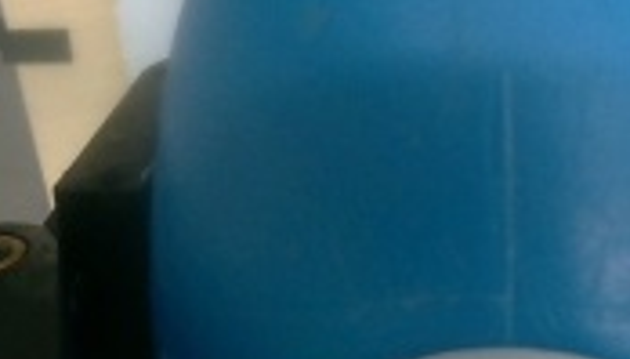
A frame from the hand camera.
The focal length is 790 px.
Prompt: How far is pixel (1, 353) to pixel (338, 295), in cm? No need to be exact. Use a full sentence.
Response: The distance separating pixel (1, 353) and pixel (338, 295) is roughly 3 centimeters.

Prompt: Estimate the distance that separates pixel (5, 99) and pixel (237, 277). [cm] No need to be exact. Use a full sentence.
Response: As the crow flies, pixel (5, 99) to pixel (237, 277) is 122 centimeters.

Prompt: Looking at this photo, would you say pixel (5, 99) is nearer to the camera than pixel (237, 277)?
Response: no

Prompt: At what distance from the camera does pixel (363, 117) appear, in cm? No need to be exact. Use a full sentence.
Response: Judging by eye, pixel (363, 117) is 6 centimeters from the camera.

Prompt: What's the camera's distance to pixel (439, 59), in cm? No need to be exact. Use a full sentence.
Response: The distance between the lens and pixel (439, 59) is 6 centimeters.

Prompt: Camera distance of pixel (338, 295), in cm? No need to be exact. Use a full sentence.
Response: Measured from the camera, pixel (338, 295) is 6 centimeters away.

